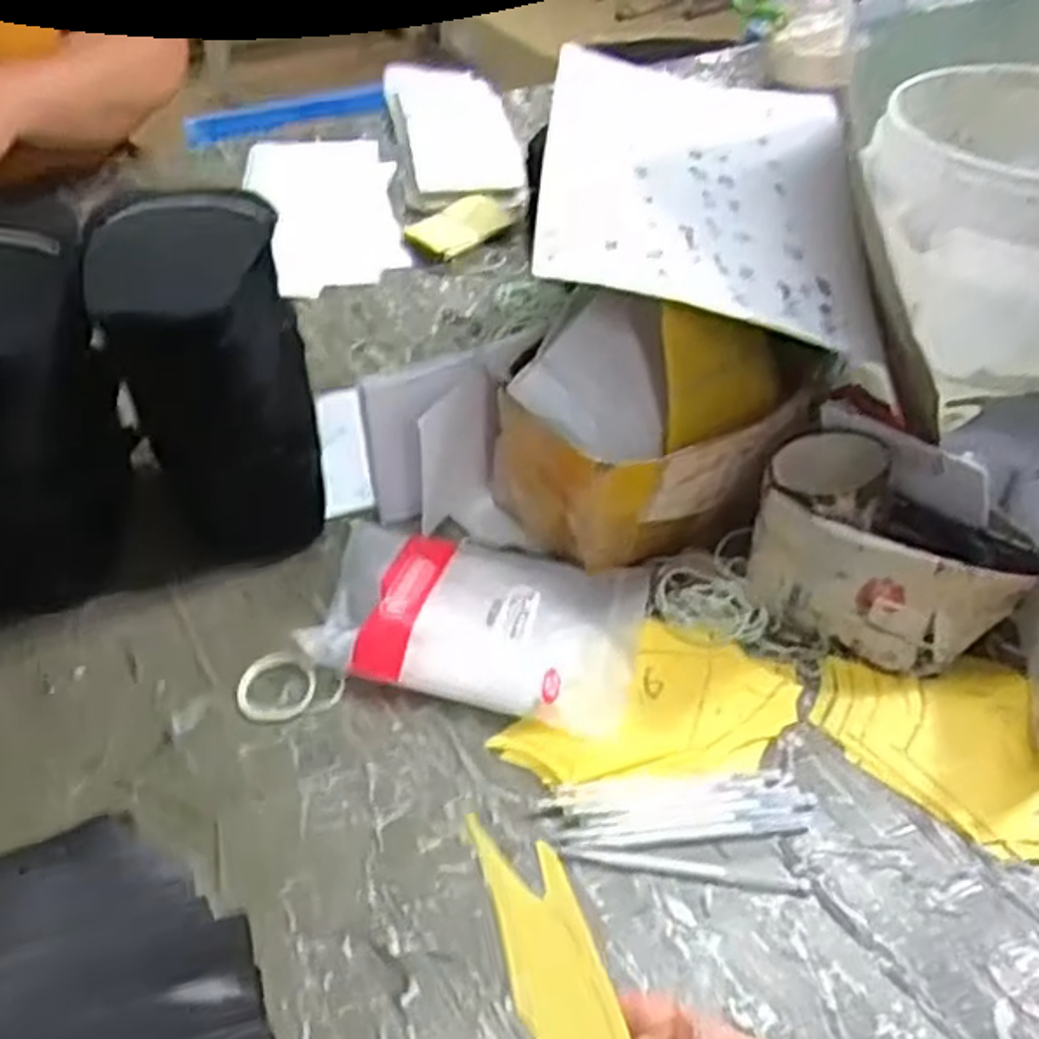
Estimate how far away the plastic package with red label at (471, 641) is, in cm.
59.9
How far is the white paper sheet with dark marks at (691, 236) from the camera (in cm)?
68.8
